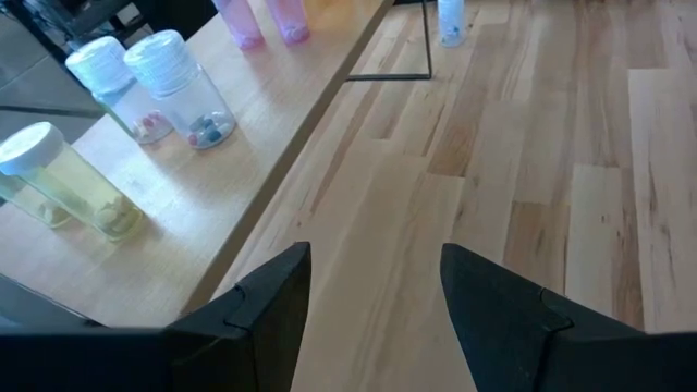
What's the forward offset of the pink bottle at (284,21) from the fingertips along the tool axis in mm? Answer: The pink bottle at (284,21) is 200 mm ahead.
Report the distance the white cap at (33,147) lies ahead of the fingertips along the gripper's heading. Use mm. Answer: Roughly 45 mm ahead of the tips.
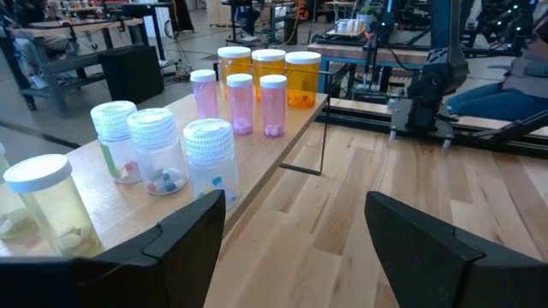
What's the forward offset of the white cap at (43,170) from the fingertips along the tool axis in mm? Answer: The white cap at (43,170) is 30 mm ahead.
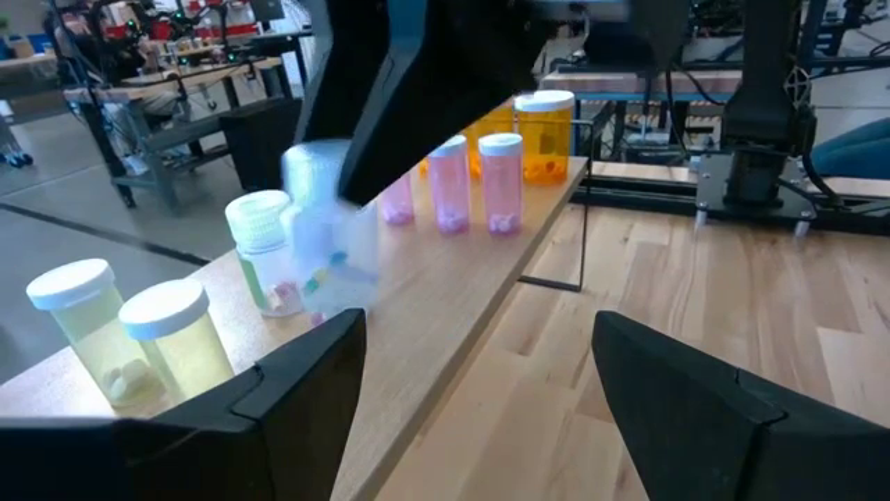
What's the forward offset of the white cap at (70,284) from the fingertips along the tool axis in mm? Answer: The white cap at (70,284) is 58 mm ahead.
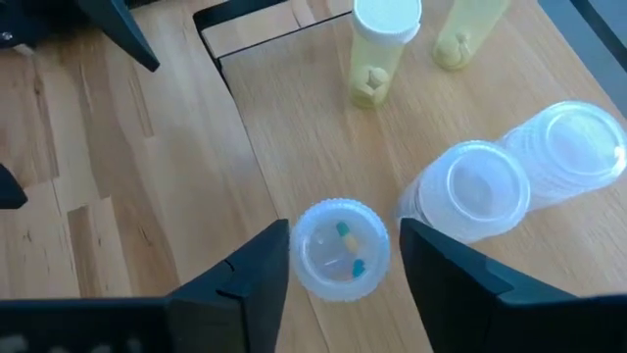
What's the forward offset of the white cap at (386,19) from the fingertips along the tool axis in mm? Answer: The white cap at (386,19) is 39 mm ahead.
